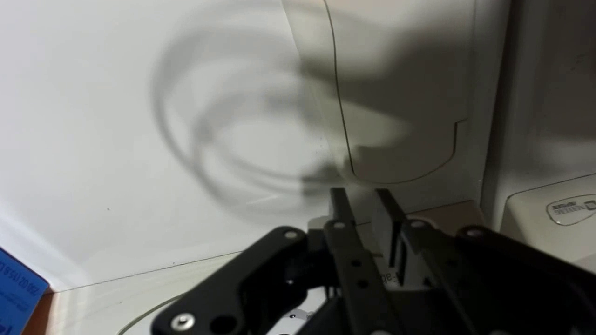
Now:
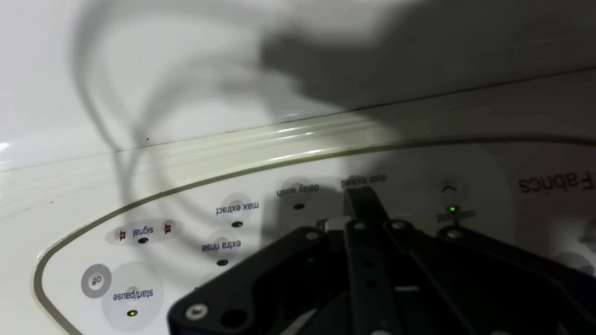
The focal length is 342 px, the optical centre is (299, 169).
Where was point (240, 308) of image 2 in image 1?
on the gripper
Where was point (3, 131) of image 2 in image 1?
[96, 266]
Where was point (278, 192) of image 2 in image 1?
hidden
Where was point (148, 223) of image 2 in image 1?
hidden
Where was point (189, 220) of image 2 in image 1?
hidden
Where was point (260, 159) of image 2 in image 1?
hidden
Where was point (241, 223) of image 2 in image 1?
hidden
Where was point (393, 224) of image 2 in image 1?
on the gripper
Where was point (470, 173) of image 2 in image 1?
hidden
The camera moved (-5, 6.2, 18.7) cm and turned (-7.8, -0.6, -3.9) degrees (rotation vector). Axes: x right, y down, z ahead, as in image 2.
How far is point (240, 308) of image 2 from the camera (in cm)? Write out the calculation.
In image 1: it moves with the camera, so can't triangulate
Depth by eye ≈ 8.7 cm
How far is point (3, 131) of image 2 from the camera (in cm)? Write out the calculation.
In image 1: (96, 266)
Lens distortion: small
With the camera's turn undone = (96, 266) rotated by (7.8, 0.6, 3.9) degrees = (102, 204)
Shift in x = 102 − 3 = 99 px
Pixels from centre = 102 − 299 = -197 px
Depth = (focal length × move right − pixels from centre × move ahead) / shift = (342 × (-5) − (-197) × 18.7) / 99 = (-1710 − (-3683.9)) / 99 = 1973.9 / 99 = 19.9 cm
